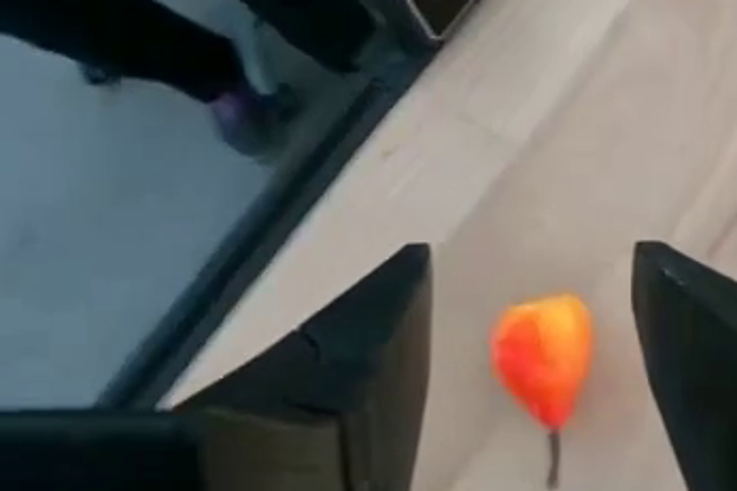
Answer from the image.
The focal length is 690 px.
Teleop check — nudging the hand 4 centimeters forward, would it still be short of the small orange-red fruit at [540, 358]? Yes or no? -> Yes.
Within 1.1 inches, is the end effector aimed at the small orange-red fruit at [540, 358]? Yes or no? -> No.
